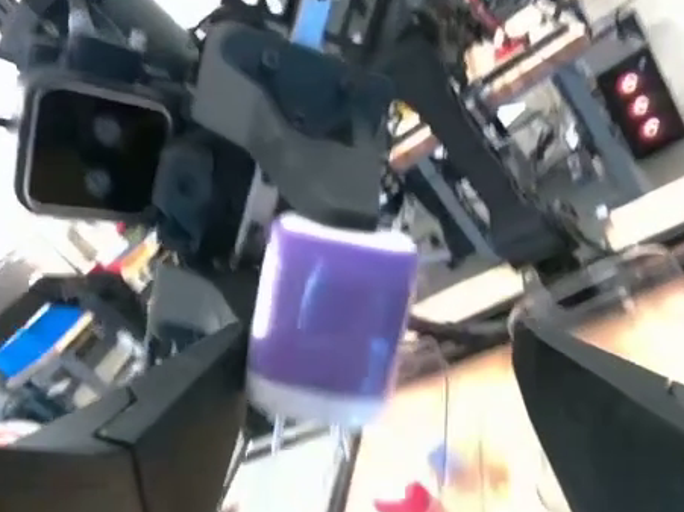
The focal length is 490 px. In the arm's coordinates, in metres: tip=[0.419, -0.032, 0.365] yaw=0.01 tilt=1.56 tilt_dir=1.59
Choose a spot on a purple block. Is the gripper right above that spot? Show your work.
Purple block: pixel (335, 271)
Going straight down, the gripper lands at: (389, 343)
Error right in the picture ≈ 0.005 m (as if seen from straight overhead; perspective puts the point's pixel left of the landing spot)
Error up in the picture ≈ -0.013 m (as if seen from straight overhead; perspective puts the point's pixel above the landing spot)
Picture right, in the arm's axes = (cos(yaw), sin(yaw)) = (cos(0.01), sin(0.01)) = (1.000, 0.010)
Picture up, in the arm's axes = (-sin(yaw), cos(yaw)) = (-0.010, 1.000)
Move = error right × picture right + error up × picture up = 0.005 × (1.000, 0.010) + (-0.013) × (-0.010, 1.000) = (0.005, -0.013) m
Goal = tip + move = (0.419, -0.032) + (0.005, -0.013) = (0.424, -0.045) m
Length of the move = √(0.005² + (-0.013)²) = 0.014 m
Lined up (within 0.02 m)? 0.014 < 0.02, so yes
